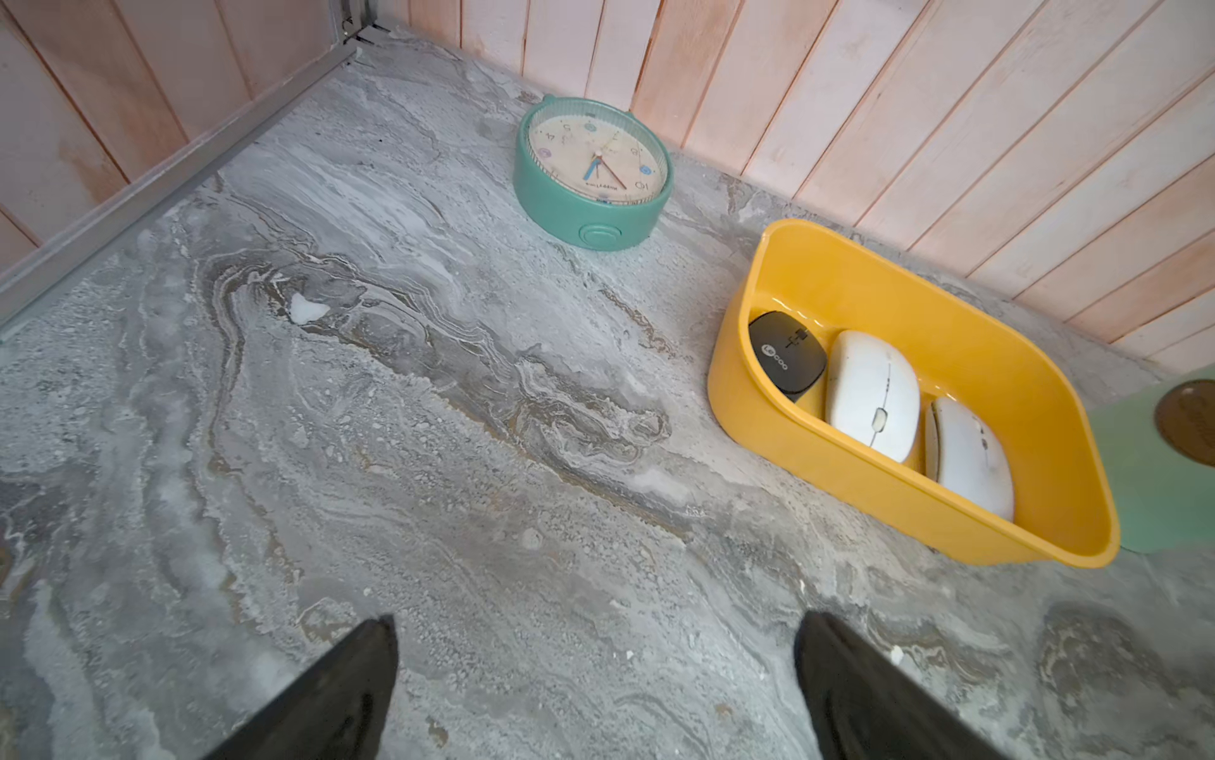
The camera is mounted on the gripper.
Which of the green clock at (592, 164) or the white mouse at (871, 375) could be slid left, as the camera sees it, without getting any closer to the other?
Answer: the green clock
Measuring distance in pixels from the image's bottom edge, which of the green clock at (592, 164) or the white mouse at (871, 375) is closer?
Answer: the white mouse
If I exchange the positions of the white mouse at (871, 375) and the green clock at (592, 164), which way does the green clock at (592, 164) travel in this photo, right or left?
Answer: right
